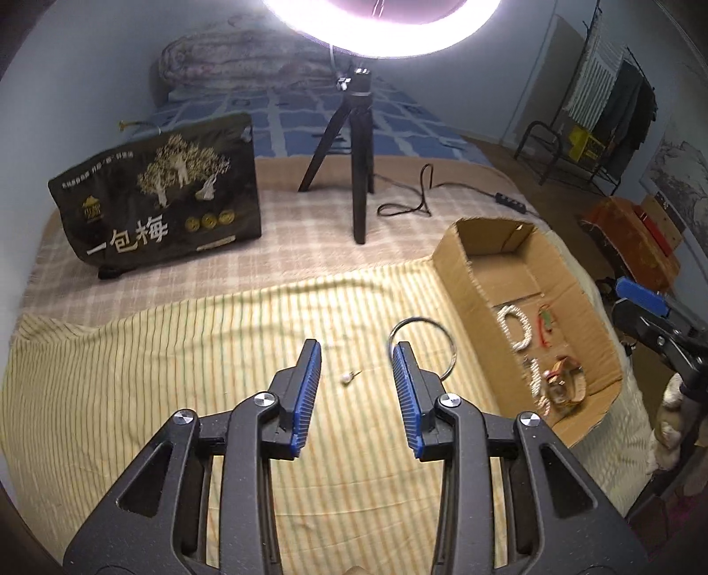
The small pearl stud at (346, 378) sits 221 mm from the camera.
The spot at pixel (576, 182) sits 1769 mm from the camera.
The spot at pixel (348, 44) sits 180 mm from the camera.
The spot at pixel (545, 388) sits 226 mm from the camera.
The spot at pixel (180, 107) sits 622 mm from the camera.
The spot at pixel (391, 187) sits 417 mm from the camera.
